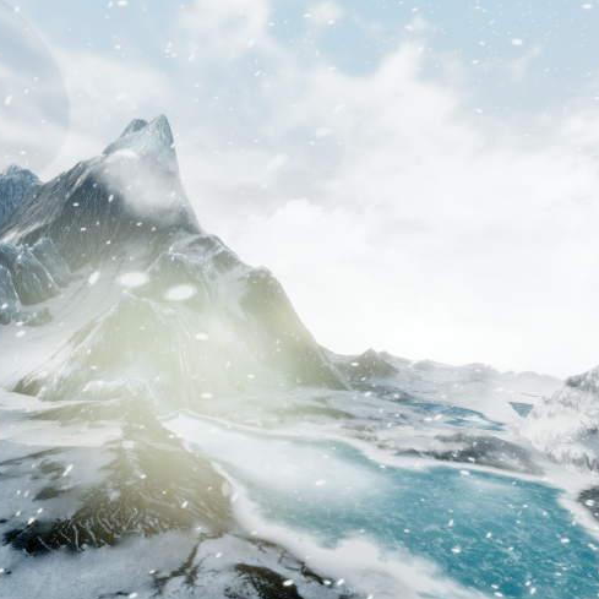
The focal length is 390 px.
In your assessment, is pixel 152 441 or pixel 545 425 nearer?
pixel 152 441

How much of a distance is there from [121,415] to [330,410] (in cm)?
1127

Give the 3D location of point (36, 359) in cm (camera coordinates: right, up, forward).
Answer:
(-1491, -344, 2106)

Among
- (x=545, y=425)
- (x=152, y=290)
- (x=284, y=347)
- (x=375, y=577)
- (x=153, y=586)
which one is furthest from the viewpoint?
(x=284, y=347)

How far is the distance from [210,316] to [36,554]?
25.2 meters

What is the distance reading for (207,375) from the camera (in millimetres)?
24550

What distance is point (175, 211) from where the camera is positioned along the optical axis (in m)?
45.2

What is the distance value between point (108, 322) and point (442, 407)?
25.2 metres

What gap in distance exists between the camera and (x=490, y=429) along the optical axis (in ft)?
74.5

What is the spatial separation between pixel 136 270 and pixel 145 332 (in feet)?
55.6

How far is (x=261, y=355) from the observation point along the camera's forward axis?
98.1 ft

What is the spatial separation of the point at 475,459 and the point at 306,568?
415 inches

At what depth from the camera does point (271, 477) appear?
11657 mm

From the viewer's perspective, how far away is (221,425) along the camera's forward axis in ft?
56.1

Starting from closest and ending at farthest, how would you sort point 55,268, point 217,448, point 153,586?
point 153,586
point 217,448
point 55,268

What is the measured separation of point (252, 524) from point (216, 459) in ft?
16.1

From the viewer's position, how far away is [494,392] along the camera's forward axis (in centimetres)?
4036

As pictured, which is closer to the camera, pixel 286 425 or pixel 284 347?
pixel 286 425

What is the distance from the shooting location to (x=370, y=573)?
6.50 m

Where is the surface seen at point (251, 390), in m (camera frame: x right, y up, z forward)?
(-3.22, -6.08, 25.37)

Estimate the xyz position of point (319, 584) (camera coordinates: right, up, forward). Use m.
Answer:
(0.30, -4.54, 5.87)

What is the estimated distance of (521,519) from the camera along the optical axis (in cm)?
1028

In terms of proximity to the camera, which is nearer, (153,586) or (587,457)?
(153,586)
